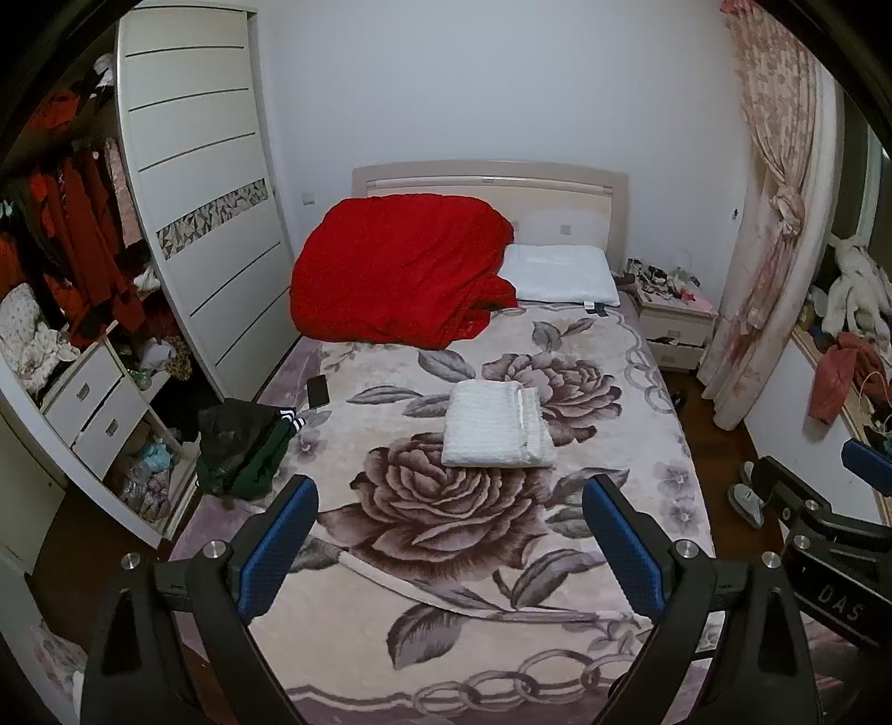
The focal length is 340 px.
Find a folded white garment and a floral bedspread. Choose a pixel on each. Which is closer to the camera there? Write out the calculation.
Folded white garment: at (498, 424), depth ≈ 83.4 cm
Floral bedspread: at (502, 569), depth ≈ 62.5 cm
Comparison: 62.5 < 83.4
Closer to the camera: floral bedspread
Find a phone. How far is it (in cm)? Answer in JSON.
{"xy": [318, 391], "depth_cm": 107.1}
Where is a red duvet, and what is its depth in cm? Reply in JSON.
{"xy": [399, 268], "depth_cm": 122.4}
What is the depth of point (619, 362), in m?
1.103
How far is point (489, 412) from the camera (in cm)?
86.3
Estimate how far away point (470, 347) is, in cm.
119.7
